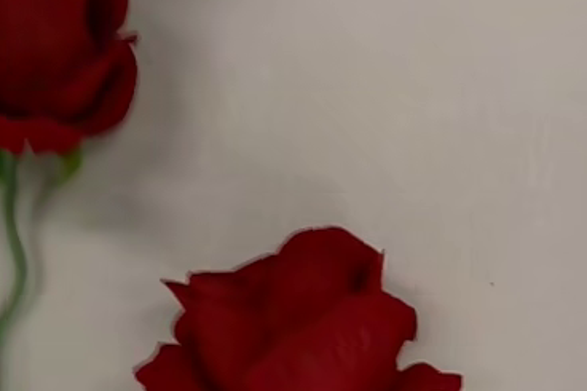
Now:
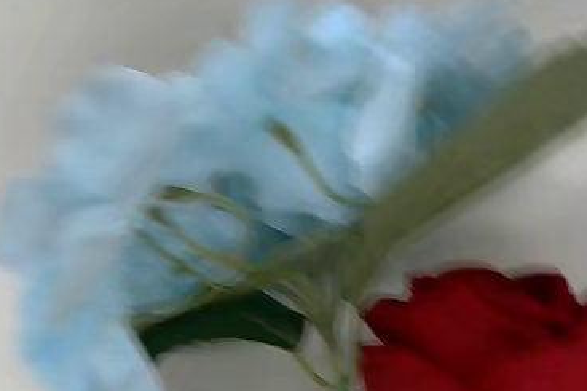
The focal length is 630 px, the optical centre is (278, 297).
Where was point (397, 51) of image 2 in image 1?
out of view
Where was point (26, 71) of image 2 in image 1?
out of view
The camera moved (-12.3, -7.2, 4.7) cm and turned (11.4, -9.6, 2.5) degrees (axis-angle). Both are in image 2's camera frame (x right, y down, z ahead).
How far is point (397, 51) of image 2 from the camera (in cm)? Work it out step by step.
In image 1: out of view, so can't triangulate
Depth: about 14.9 cm
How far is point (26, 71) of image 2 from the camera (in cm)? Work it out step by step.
In image 1: out of view, so can't triangulate
Depth: about 32.4 cm
